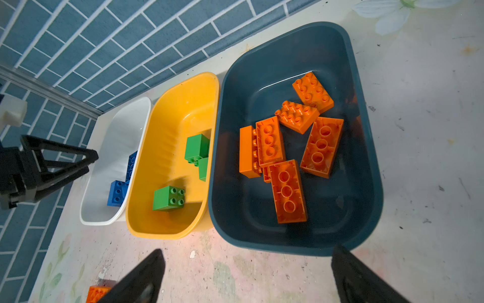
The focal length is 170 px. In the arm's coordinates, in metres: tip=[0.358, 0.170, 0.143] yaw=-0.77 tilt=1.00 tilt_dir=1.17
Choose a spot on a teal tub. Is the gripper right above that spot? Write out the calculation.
Teal tub: pixel (288, 52)
Where the gripper would land: (280, 251)
Offset right in the image ≈ 0.029 m
Offset up in the image ≈ 0.234 m
Image right, in the arm's axes = (cos(yaw), sin(yaw)) = (cos(-0.77), sin(-0.77)) = (0.718, -0.696)
Image up, in the arm's axes = (-sin(yaw), cos(yaw)) = (0.696, 0.718)
Move = offset right × image right + offset up × image up = 0.029 × (0.718, -0.696) + 0.234 × (0.696, 0.718) = (0.184, 0.148) m
Target = tip + move = (0.358, 0.170) + (0.184, 0.148) = (0.542, 0.318) m
Length of the move = √(0.184² + 0.148²) = 0.236 m
Lined up (within 0.02 m)? 0.236 ≥ 0.02, so no
